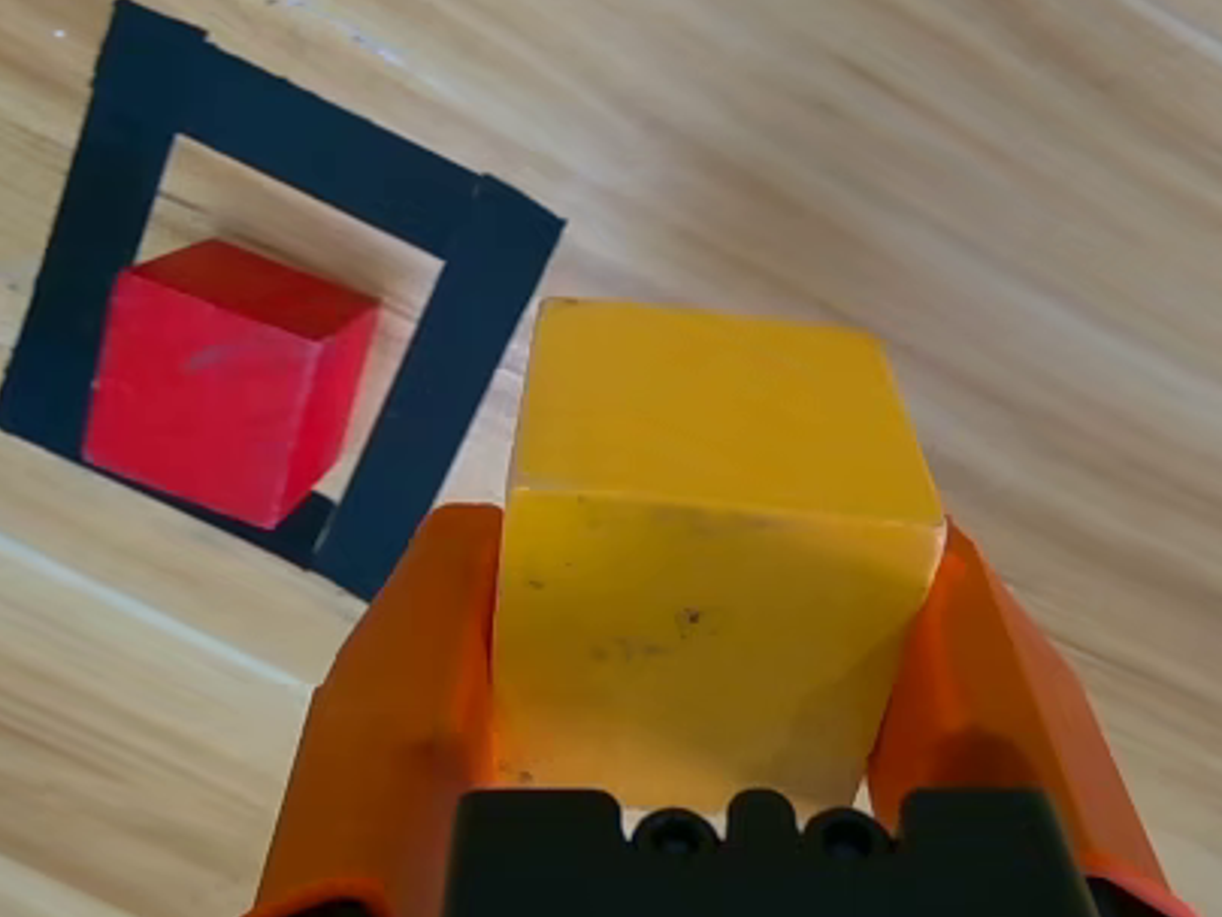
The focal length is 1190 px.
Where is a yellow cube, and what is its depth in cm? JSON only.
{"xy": [703, 549], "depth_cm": 12.0}
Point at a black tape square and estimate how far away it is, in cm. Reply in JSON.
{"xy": [440, 367], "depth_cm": 26.0}
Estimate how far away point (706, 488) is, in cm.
12.0
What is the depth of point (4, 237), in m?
0.260
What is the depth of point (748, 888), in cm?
7.6
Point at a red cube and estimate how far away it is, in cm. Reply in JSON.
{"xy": [219, 379], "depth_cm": 22.1}
